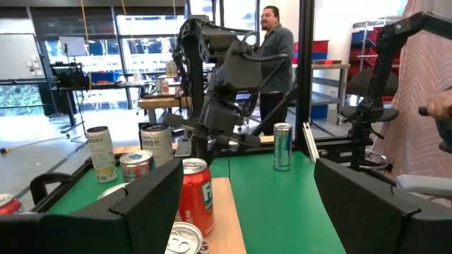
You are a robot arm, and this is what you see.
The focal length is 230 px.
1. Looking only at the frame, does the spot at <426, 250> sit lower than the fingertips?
yes
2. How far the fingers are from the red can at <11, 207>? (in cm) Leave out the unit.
44.8
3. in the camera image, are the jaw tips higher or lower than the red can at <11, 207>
higher
